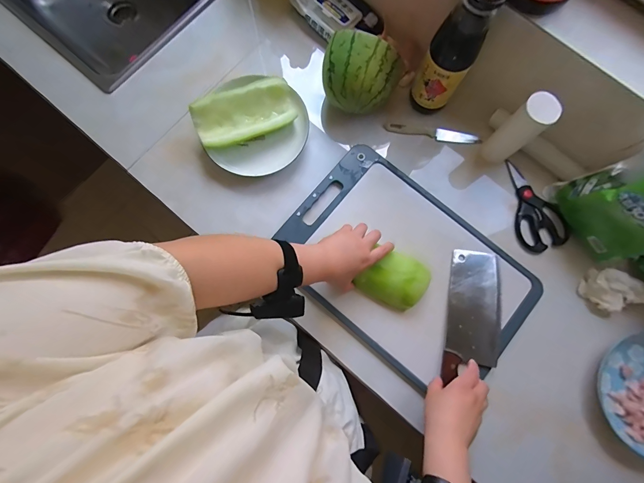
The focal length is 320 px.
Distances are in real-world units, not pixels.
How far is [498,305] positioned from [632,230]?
0.747 ft

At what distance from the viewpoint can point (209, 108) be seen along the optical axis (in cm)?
56.0

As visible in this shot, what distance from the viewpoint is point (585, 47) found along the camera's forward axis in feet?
1.526

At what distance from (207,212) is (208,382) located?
439mm

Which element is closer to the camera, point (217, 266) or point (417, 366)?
point (217, 266)

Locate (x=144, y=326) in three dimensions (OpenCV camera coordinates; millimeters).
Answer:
(-138, 66, 249)

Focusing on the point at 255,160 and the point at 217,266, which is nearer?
the point at 217,266

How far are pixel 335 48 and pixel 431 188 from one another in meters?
0.300

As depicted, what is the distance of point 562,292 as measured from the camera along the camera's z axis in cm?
56.7

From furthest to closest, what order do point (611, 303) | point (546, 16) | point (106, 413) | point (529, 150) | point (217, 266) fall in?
point (529, 150) → point (611, 303) → point (546, 16) → point (217, 266) → point (106, 413)

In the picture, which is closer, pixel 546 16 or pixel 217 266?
pixel 217 266

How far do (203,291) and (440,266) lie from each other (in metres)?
0.414

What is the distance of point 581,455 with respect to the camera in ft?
1.793

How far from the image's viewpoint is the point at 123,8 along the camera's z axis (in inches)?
33.37

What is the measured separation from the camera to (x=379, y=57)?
0.513m

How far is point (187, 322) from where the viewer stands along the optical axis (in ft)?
0.924

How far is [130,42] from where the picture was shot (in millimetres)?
898

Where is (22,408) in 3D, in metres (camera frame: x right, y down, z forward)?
(-0.134, 0.075, 0.144)

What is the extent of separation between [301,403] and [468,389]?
30.4 cm

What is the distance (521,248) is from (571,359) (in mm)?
206

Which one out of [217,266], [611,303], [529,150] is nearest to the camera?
[217,266]

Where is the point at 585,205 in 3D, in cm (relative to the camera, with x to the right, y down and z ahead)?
(43.7, -5.9, 53.2)

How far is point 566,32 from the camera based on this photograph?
0.465 m
